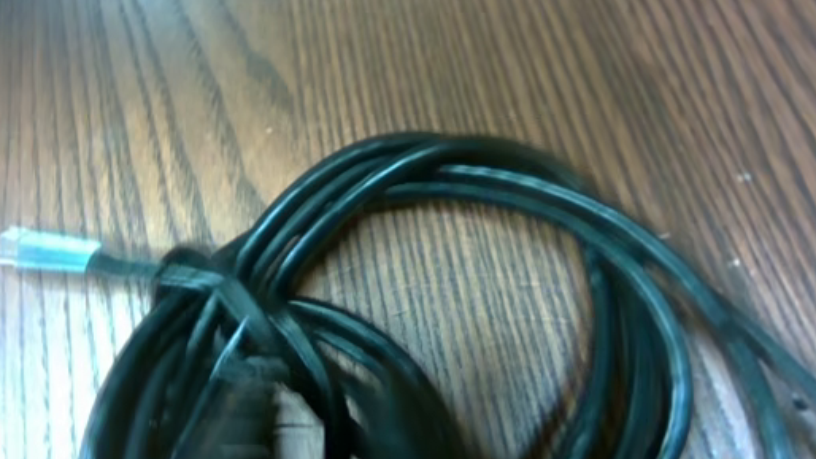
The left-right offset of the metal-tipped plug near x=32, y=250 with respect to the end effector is 9.3 centimeters to the left.
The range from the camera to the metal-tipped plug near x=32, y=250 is 15.7 centimeters.
